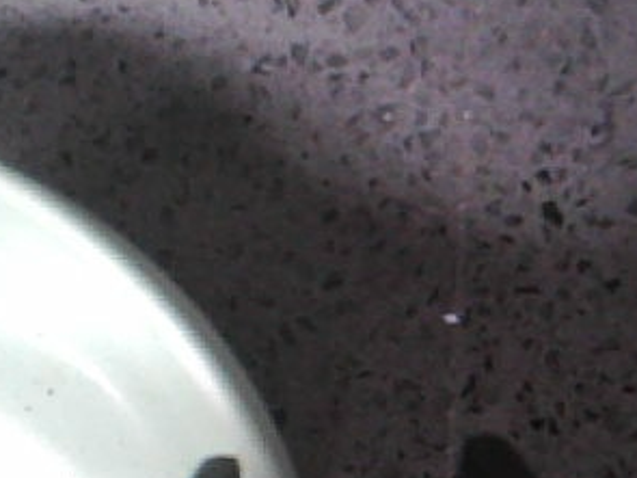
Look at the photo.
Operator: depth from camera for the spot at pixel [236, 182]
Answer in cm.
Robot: ~16.1 centimetres
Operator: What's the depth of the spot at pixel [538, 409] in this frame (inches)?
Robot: ~6.2 inches
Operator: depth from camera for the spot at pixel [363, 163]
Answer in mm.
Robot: ~158 millimetres
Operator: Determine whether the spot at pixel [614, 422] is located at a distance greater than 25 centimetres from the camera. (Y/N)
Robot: N
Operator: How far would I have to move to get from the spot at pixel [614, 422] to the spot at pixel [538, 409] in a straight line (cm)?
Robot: ~1.1 centimetres
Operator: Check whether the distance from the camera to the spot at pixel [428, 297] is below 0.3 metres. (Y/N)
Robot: Y
